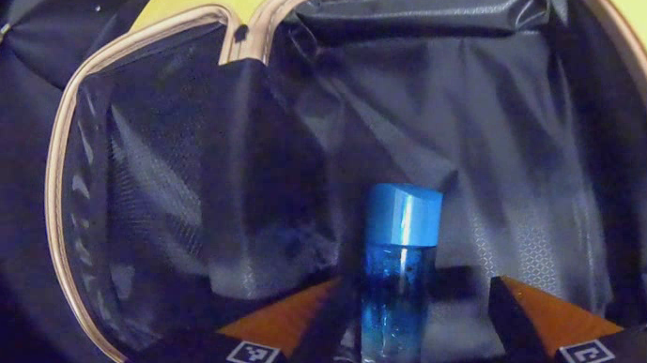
From the viewpoint of this photo, the point at [525, 255] is fifteen centimetres away.
The point at [616, 289] is at a depth of eleven centimetres.
Of the point at [416, 92] and the point at [596, 335], the camera is closer to the point at [596, 335].
Ranking the point at [319, 249] and the point at [227, 153] by depth, the farther comes out as the point at [319, 249].
The range from the camera to the point at [500, 19] is sixteen centimetres.
The distance separating the point at [227, 153] and the point at [616, 289] is roughly twenty-five centimetres.
